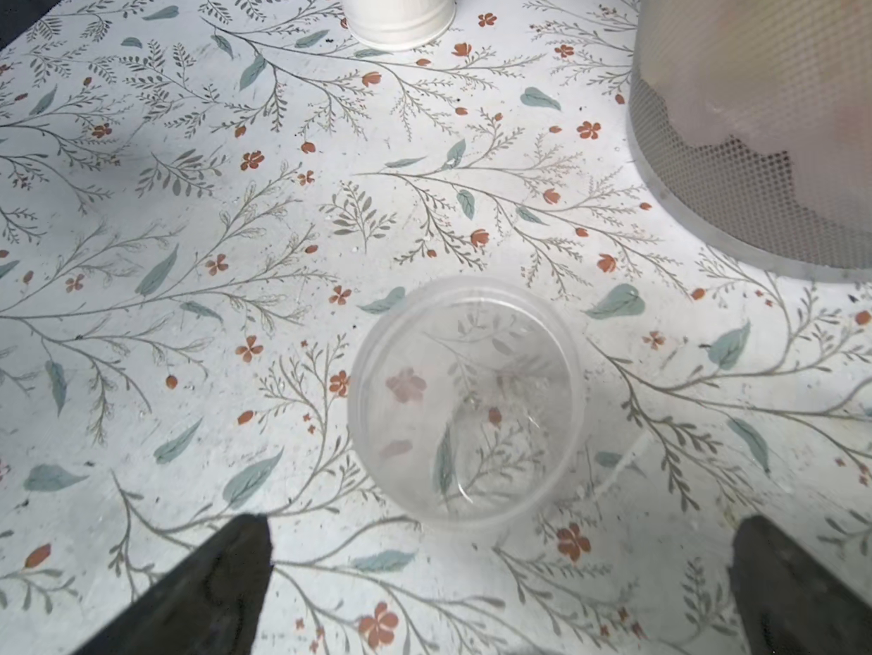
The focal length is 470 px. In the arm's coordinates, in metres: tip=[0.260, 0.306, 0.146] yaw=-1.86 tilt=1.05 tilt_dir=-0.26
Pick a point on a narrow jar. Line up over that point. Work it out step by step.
Narrow jar: at (468, 402)
Going straight down, the gripper lands at: (525, 581)
Gap right in the picture ≈ -0.028 m
Gap up in the picture ≈ 0.073 m
Picture right, in the arm's axes = (cos(yaw), sin(yaw)) = (cos(-1.86), sin(-1.86)) = (-0.285, -0.958)
Picture up, in the arm's axes = (-sin(yaw), cos(yaw)) = (0.958, -0.285)
Move = gap right × picture right + gap up × picture up = -0.028 × (-0.285, -0.958) + 0.073 × (0.958, -0.285) = (0.078, 0.006) m
Target = tip + move = (0.260, 0.306) + (0.078, 0.006) = (0.338, 0.312) m
Distance to move = √(0.078² + 0.006²) = 0.078 m
Lined up before moving (within 0.02 m)? 0.078 ≥ 0.02, so no
